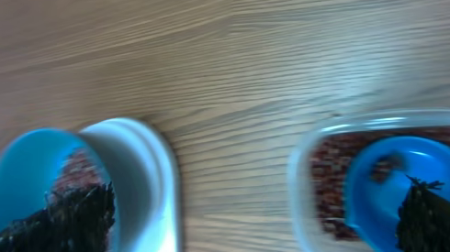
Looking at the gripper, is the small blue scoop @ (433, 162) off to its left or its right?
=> right
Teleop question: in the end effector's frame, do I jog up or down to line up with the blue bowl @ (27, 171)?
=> down
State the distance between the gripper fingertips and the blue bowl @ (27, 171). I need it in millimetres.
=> about 338 mm
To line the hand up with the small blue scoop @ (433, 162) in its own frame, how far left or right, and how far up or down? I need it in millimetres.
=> right: 133 mm and down: 74 mm
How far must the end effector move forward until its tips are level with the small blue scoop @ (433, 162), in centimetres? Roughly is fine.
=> about 11 cm
